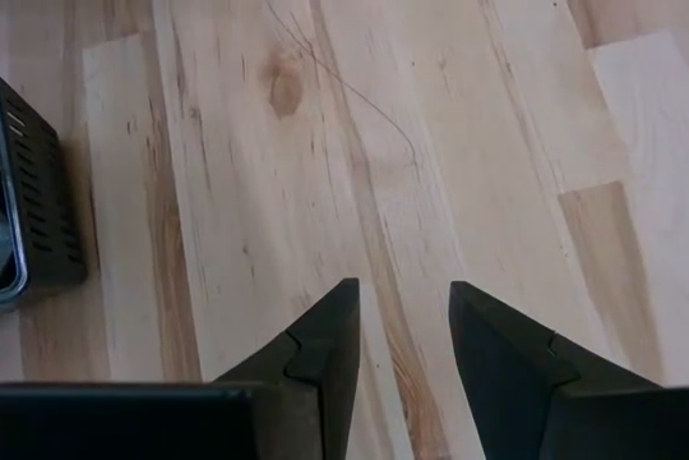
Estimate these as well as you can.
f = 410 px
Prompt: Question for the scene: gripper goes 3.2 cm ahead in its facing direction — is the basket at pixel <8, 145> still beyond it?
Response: yes

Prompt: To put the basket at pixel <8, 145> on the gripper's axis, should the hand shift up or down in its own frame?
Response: up

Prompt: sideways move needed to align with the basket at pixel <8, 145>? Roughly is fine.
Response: 0.16 m left

